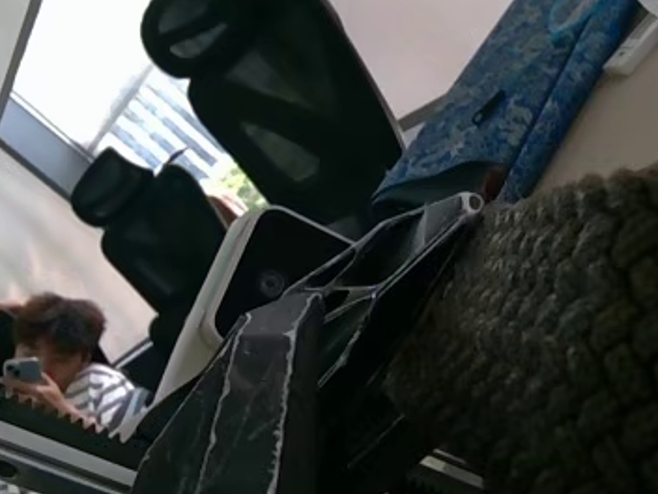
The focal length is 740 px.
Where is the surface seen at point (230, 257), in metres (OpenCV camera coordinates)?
(-0.025, 0.003, 0.194)

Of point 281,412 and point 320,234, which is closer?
point 281,412

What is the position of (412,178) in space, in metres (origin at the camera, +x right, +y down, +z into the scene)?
(0.073, -0.060, 0.637)

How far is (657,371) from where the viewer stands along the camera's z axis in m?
0.063

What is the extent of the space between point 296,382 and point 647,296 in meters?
0.034

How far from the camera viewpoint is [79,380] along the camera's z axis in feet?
4.607

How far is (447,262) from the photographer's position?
89mm

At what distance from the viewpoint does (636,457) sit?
6.3cm

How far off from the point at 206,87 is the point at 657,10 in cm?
80.6

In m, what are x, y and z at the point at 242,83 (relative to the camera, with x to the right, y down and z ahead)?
(-0.139, -0.264, 1.190)

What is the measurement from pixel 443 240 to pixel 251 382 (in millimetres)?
31

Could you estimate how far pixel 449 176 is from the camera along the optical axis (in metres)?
0.611

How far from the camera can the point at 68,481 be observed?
13.6 centimetres

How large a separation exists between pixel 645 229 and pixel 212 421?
0.146ft

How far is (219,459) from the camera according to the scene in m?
0.065

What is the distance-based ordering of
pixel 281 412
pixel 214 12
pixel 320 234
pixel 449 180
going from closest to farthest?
pixel 281 412 < pixel 320 234 < pixel 449 180 < pixel 214 12

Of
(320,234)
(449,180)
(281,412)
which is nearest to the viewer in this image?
(281,412)

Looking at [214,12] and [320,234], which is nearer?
[320,234]

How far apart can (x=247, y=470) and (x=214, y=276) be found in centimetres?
13.6

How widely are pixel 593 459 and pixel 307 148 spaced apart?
114.6cm

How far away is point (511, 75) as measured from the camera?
0.668 meters

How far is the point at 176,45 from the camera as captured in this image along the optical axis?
3.812 ft

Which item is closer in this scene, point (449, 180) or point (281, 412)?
point (281, 412)
